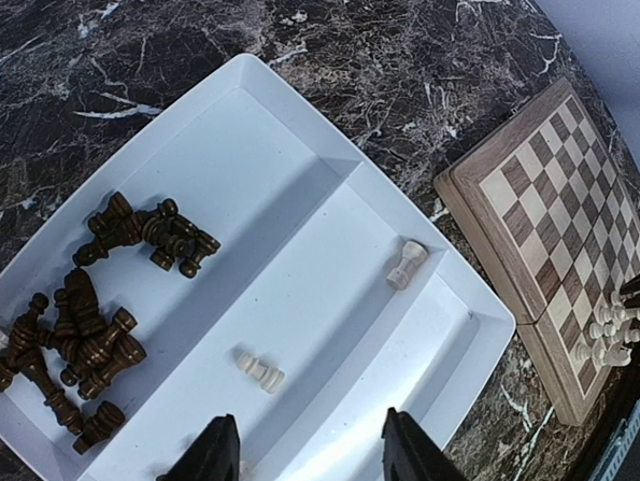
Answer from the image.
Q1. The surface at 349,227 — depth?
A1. Around 24.7 centimeters.

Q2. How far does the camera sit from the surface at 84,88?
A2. Around 20.4 centimeters.

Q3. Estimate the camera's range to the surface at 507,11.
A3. Around 39.5 centimeters.

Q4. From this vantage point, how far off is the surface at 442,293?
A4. Around 26.2 centimeters.

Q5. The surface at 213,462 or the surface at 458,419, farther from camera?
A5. The surface at 458,419.

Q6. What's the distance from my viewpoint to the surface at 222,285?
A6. Around 21.3 centimeters.

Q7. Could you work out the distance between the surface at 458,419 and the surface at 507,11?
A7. Around 49.5 centimeters.

